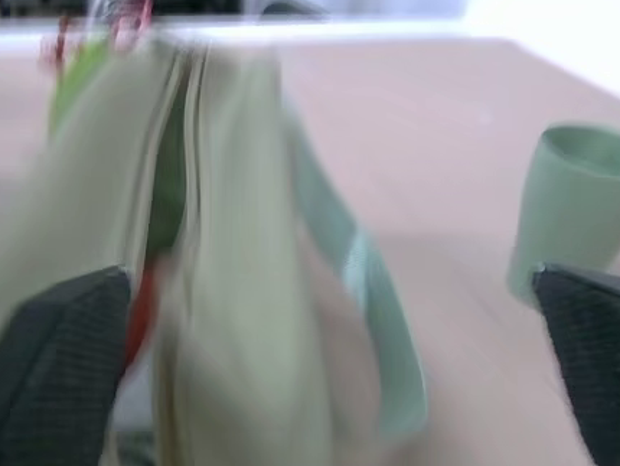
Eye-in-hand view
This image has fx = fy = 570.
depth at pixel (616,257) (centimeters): 38
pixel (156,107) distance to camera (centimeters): 17
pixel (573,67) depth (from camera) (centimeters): 78
